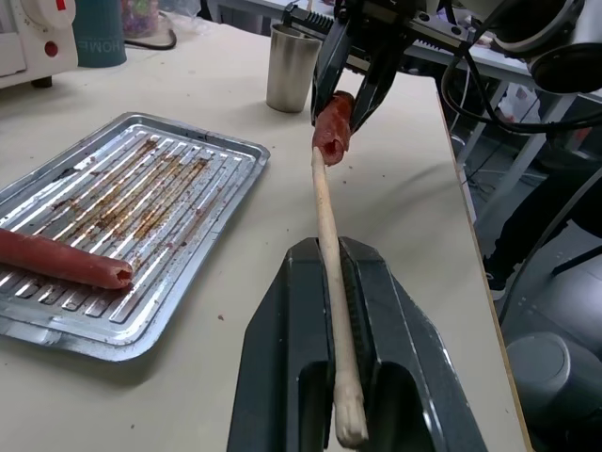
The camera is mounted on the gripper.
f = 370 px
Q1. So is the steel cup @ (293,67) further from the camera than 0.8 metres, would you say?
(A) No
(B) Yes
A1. A

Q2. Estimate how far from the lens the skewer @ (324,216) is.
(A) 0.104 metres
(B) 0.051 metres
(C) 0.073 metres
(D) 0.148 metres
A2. A

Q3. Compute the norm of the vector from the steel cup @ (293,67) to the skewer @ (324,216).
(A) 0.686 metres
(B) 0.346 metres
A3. B

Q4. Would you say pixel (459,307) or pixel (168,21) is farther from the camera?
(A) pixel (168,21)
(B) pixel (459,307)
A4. A

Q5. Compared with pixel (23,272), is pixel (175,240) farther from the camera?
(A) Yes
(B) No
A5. A

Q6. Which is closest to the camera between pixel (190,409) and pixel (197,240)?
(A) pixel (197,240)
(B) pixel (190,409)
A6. B

